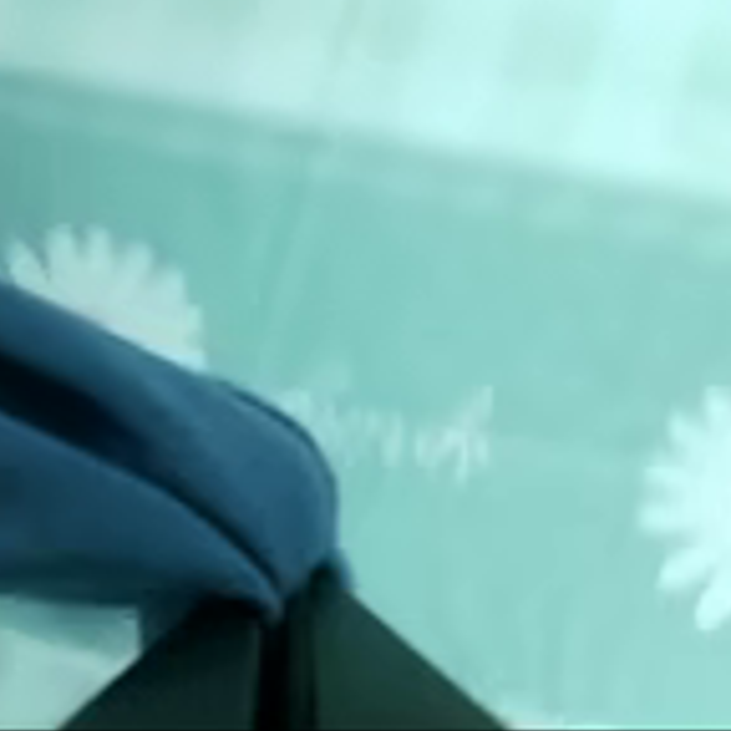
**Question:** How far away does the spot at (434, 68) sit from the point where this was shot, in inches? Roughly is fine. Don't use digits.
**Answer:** twenty-two inches

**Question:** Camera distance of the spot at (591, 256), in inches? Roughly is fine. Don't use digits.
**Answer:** twenty-one inches

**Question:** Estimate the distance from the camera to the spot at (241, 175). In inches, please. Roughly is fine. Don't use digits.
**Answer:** twenty-two inches

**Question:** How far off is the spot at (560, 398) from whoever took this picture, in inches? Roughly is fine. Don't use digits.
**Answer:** twenty-one inches

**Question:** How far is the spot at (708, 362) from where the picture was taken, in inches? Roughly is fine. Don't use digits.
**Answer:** twenty-one inches

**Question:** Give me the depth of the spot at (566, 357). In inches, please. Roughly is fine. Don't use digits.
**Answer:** twenty-one inches

